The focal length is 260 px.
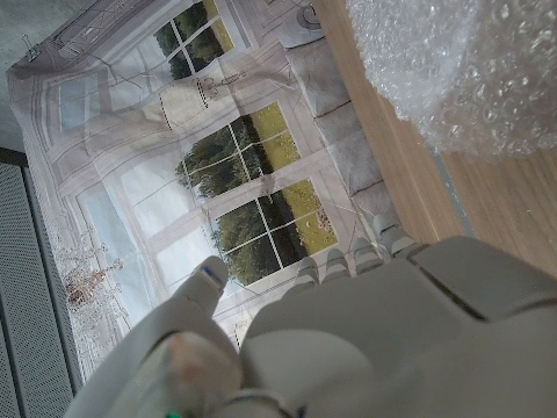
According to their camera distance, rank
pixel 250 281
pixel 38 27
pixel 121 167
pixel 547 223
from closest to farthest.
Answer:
pixel 547 223
pixel 250 281
pixel 121 167
pixel 38 27

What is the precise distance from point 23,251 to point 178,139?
3.866 feet

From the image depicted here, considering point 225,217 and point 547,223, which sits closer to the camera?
point 547,223

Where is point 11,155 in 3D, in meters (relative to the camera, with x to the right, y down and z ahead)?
(-1.329, -0.245, 1.389)

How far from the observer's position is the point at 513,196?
186mm

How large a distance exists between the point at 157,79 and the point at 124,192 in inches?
11.64

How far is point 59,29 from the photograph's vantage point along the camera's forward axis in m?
0.850

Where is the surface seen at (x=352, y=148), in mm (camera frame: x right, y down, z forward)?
(162, -121, 556)

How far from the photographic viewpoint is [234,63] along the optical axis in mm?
677

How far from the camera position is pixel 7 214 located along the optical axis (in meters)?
1.276

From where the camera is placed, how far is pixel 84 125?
2.316 feet

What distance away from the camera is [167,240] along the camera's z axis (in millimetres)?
608

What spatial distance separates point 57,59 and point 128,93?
314 mm

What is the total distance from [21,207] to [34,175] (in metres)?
0.840

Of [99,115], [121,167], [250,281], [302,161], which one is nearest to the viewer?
[250,281]

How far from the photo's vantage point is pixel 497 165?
191 millimetres

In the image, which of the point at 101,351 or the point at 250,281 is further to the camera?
the point at 101,351

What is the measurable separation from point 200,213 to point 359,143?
37.3 cm

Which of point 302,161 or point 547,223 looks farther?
point 302,161

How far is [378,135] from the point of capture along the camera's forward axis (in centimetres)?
45.6

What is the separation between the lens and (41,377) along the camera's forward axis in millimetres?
1160

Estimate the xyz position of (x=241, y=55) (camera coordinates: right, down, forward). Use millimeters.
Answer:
(-91, -359, 675)

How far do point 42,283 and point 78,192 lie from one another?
942mm
